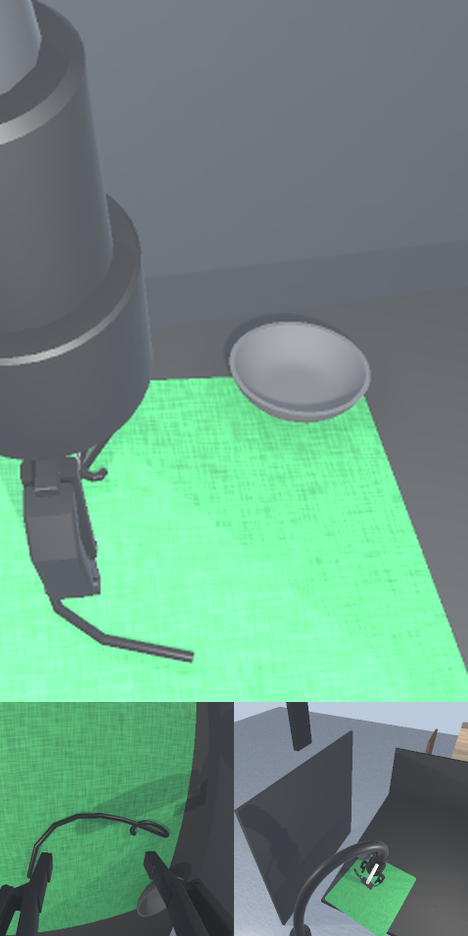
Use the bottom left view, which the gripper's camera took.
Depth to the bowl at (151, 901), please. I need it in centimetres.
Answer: Roughly 30.2 cm.
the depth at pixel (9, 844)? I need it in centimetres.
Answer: I'd estimate 16.2 cm.
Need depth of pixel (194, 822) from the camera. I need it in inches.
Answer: Somewhere near 10.3 in.
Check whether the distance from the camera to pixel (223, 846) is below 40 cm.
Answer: No.
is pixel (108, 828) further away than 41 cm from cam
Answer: No.
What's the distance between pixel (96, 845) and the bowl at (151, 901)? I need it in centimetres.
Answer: Somewhere around 16.7 cm.
